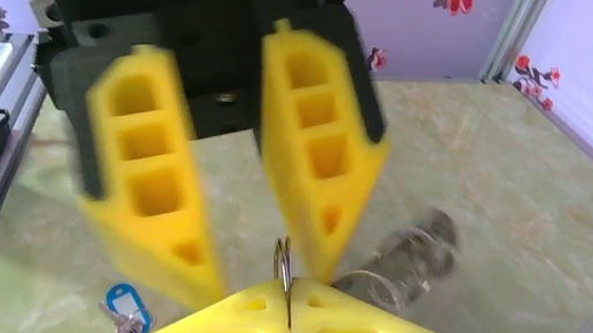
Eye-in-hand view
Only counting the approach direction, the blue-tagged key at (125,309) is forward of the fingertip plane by 17.8cm.
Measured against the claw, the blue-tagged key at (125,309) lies left.
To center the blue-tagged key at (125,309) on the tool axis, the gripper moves 11.9cm to the left and 19.4cm down.
